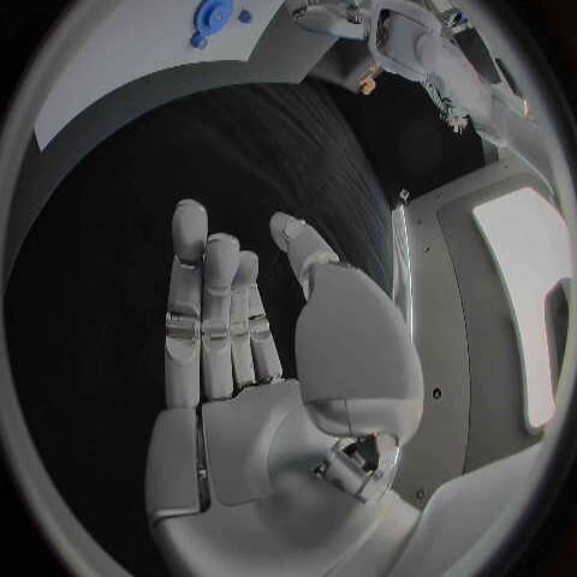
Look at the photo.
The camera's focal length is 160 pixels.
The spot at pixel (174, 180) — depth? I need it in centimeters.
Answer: ~45 centimeters
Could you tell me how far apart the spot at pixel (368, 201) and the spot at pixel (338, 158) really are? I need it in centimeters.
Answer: ~53 centimeters
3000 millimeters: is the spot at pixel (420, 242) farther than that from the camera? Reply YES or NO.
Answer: NO
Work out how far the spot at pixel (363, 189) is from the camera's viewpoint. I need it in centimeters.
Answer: ~147 centimeters
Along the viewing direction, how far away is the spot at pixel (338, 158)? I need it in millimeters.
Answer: ~1232 millimeters
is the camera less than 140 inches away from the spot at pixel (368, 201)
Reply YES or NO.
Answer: YES
